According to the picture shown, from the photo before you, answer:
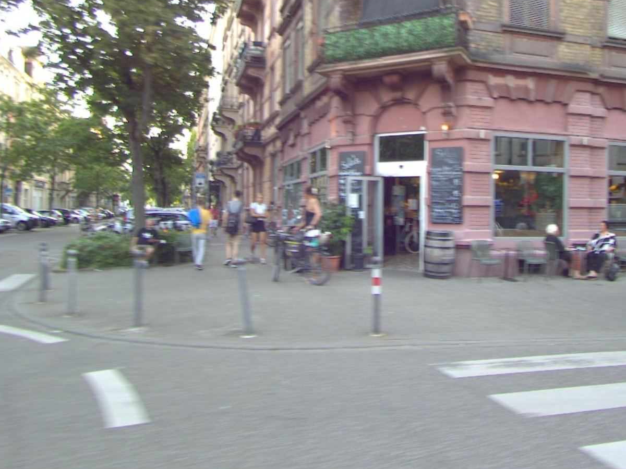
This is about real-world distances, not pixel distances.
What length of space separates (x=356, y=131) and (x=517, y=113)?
3.68 meters

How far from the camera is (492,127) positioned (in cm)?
1113

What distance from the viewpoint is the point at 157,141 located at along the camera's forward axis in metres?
41.3

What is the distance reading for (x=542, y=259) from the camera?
11.2 meters

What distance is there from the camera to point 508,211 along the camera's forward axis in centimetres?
1490

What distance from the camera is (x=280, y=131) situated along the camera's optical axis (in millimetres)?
19283

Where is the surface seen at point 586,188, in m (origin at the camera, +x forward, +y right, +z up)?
(12.04, 6.53, 1.04)

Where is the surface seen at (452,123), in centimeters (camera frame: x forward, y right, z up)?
(1096, 304, 231)

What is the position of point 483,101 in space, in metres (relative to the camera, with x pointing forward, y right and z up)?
(10.99, 3.73, 2.79)

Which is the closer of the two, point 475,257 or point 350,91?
point 475,257

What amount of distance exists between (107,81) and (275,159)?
7040 millimetres

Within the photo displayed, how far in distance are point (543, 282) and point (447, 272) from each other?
185cm

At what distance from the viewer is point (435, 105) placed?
441 inches

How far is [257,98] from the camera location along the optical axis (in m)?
24.6

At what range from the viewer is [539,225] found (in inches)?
464

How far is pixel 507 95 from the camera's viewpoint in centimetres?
1121

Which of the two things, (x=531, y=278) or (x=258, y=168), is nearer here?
(x=531, y=278)

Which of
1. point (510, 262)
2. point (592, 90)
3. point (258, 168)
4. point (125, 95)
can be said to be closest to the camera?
point (510, 262)

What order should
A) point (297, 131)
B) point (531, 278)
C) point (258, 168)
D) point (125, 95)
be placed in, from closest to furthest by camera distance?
1. point (531, 278)
2. point (125, 95)
3. point (297, 131)
4. point (258, 168)

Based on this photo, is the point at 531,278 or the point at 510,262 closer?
the point at 531,278

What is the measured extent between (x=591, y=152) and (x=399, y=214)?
5559 mm

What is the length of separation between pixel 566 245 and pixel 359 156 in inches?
196

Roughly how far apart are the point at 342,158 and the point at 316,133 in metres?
2.07
